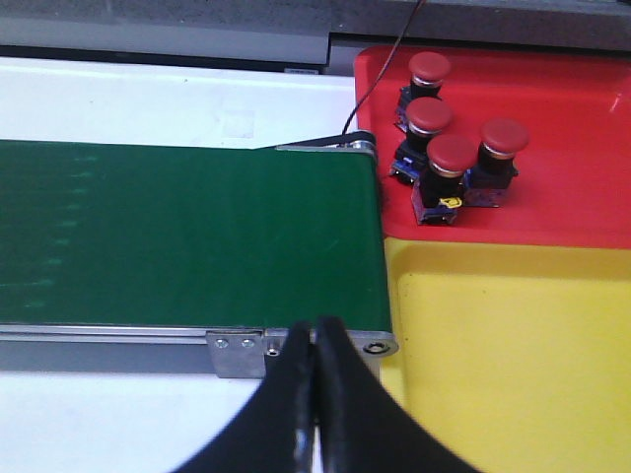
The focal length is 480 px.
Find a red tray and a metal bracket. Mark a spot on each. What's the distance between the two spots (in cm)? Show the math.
Red tray: at (568, 199), depth ≈ 45.3 cm
Metal bracket: at (235, 349), depth ≈ 29.6 cm
Gap across the image ≈ 30.1 cm
Depth gap = 45.3 - 29.6 = 15.7 cm
Straight-line distance = √(gap across the image² + depth gap²) = √(30.1² + 15.7²) = 33.9 cm
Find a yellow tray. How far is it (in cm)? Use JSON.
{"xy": [511, 367], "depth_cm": 35.0}
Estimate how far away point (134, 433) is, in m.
0.31
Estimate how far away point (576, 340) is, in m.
0.36
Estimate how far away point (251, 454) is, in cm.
6.4
